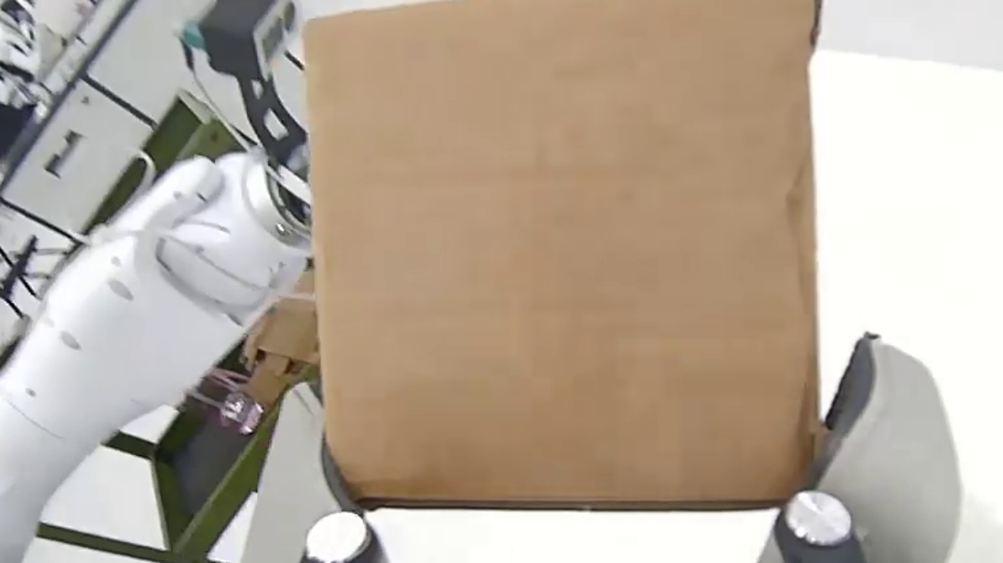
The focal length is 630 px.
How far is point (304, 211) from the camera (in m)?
0.425
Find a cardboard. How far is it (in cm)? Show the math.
Position in the image: (566, 193)
Edges: (315, 255), (814, 234)
Apparent size = sqrt((814 - 315)**2 + (255 - 234)**2) = 499 px
True size ~ 7.4 cm
Distance from the camera = focal length * true size / apparent size = 630 * 7.4 / 499 = 9.3 cm
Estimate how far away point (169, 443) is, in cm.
117.9
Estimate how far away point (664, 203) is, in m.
0.088
